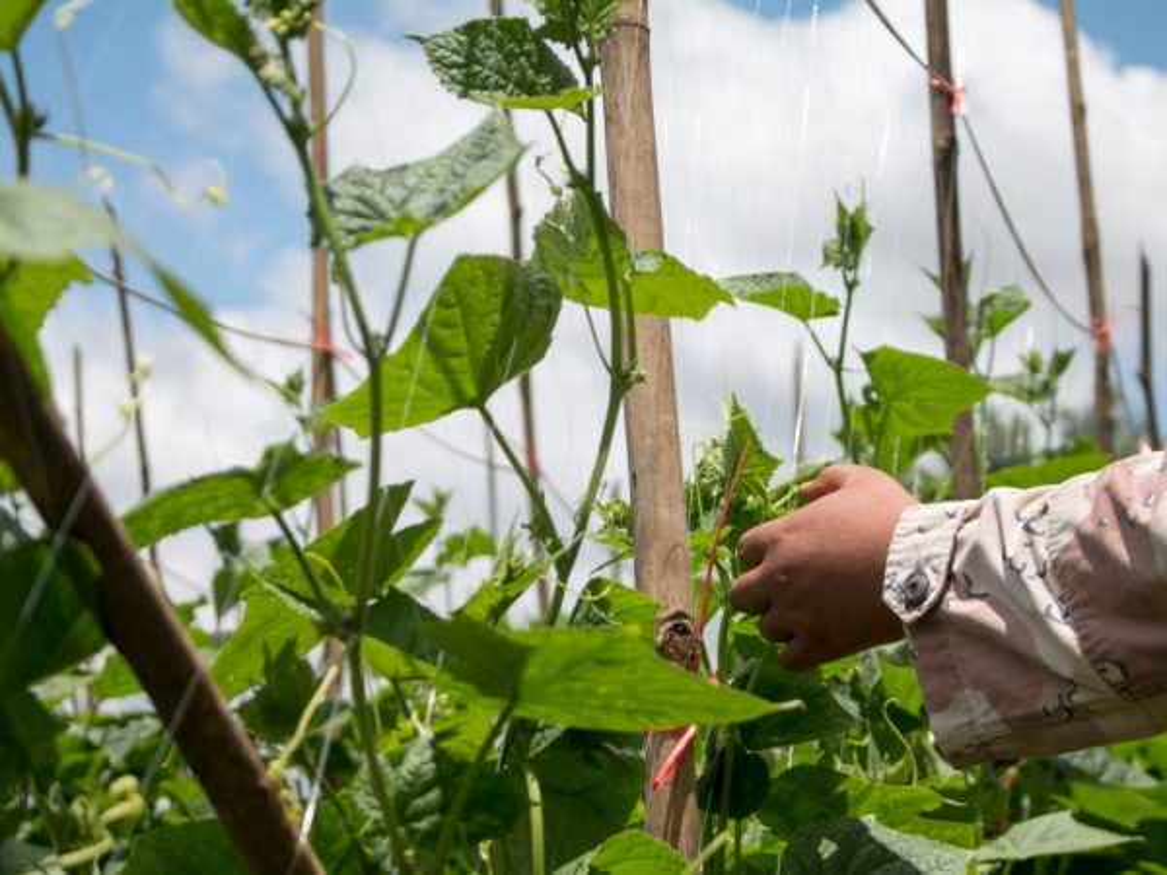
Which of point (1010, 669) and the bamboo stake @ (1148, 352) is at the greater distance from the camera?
The bamboo stake @ (1148, 352)
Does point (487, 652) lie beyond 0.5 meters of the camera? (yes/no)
Yes
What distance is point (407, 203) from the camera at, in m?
Around 1.31 meters
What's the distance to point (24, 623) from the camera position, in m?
Around 1.22 meters
